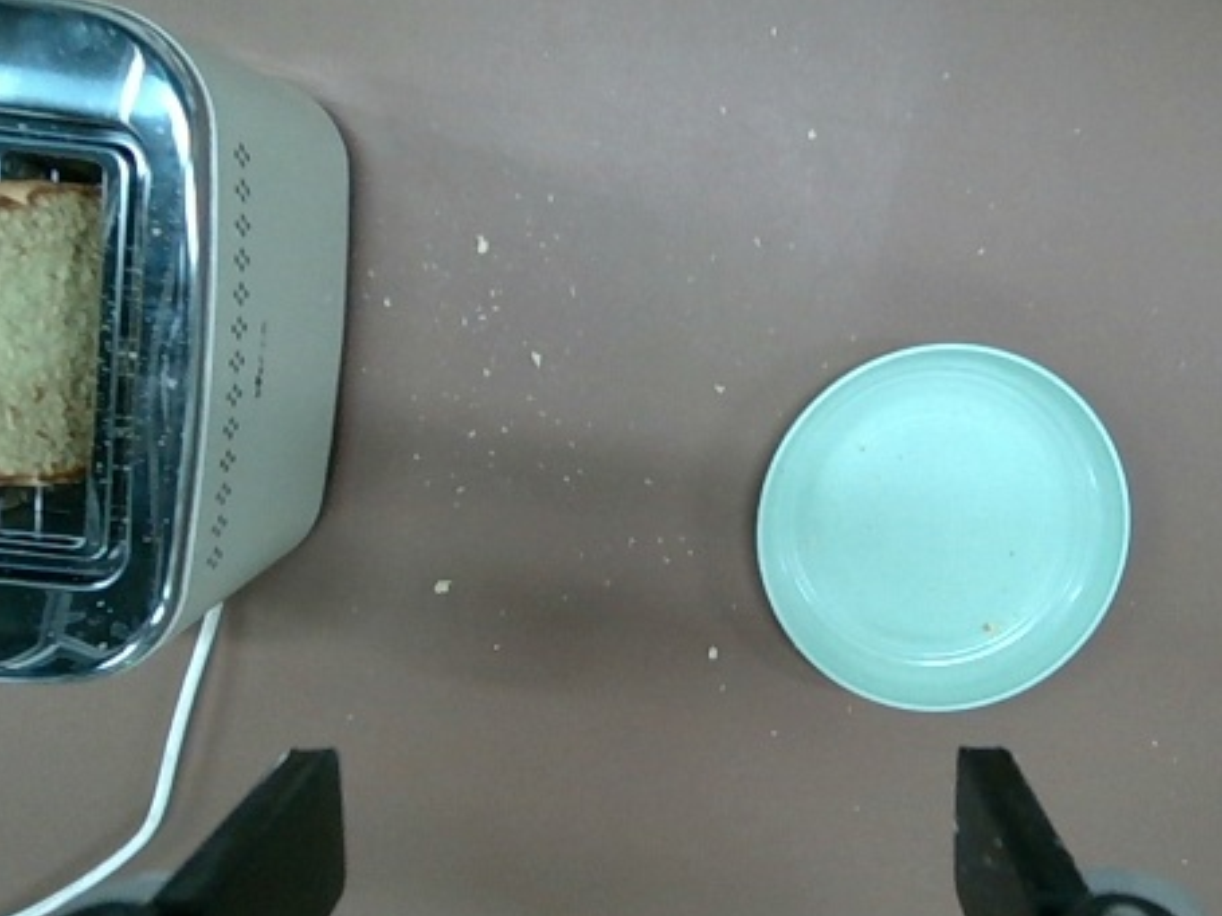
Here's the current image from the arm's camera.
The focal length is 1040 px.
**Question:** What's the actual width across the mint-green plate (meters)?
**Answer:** 0.20

